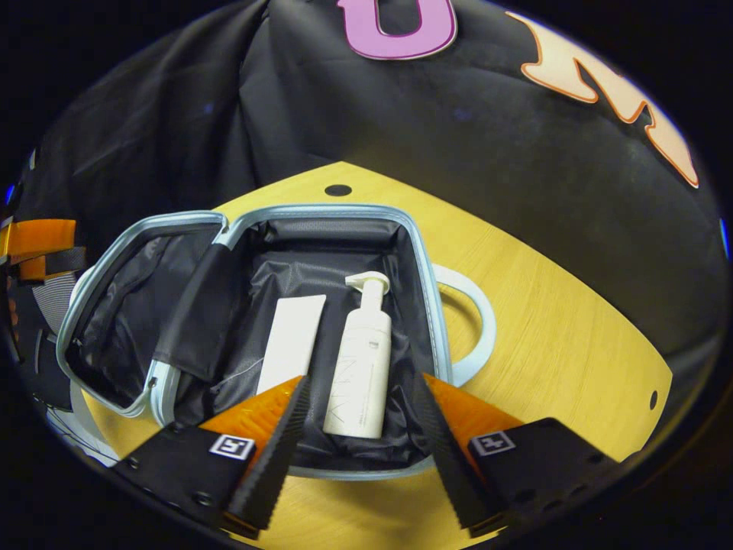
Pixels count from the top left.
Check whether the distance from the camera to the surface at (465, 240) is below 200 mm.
no

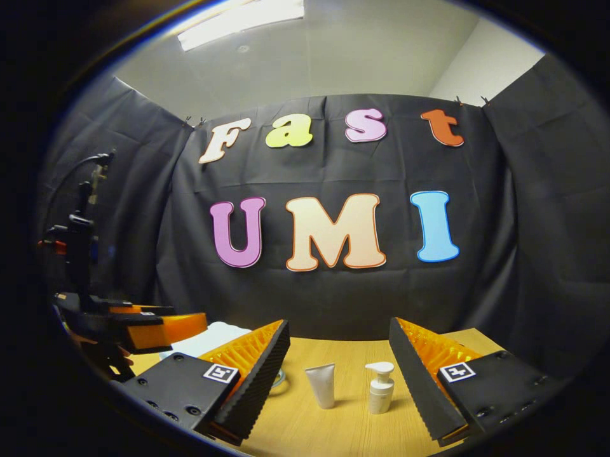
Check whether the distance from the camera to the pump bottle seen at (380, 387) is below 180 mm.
no

